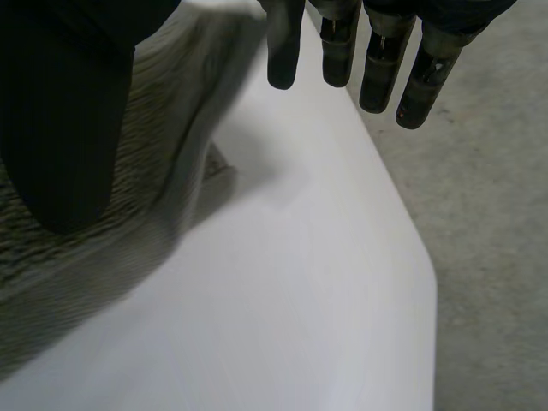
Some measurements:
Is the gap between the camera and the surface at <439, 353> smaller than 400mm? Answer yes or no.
no
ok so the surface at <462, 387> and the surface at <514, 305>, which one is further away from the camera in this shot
The surface at <462, 387> sits farther back.
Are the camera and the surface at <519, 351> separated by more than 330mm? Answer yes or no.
yes
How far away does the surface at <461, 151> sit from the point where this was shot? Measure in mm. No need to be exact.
I'd estimate 485mm.
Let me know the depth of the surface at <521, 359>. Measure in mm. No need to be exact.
The camera is 572mm from the surface at <521, 359>.
